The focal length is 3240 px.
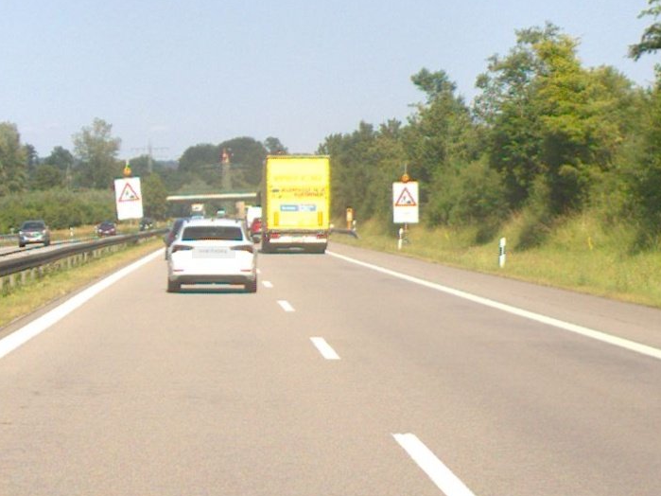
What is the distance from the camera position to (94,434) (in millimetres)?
21724

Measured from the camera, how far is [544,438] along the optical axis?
71.4 ft

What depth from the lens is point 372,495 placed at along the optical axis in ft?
56.7

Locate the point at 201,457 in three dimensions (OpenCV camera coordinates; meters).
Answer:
(-0.78, 1.27, 19.80)

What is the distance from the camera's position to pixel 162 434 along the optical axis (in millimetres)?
21799

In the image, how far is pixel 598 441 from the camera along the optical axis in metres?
21.5

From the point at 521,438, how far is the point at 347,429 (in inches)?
52.8

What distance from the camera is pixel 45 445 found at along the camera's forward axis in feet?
68.0

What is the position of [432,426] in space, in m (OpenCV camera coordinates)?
(0.72, 1.25, 22.86)

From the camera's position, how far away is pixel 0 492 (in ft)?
56.0

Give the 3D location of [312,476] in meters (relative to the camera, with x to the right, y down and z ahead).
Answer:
(-0.10, 1.29, 18.44)

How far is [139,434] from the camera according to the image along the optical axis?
71.6 feet

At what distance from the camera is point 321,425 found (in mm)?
23247
